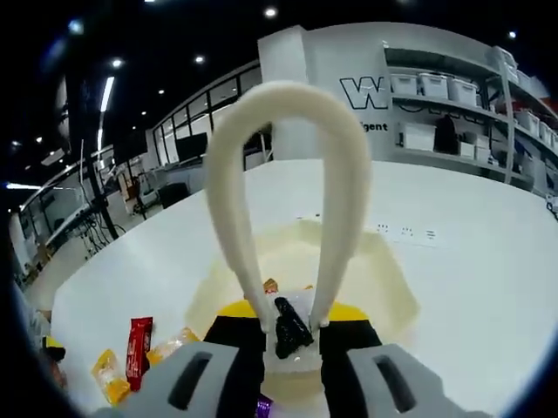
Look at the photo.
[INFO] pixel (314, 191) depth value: 0.48 metres.
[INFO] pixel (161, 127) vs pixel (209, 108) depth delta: 0.91 metres.
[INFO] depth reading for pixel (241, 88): 2.80 metres.
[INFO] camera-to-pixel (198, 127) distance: 3.71 metres.
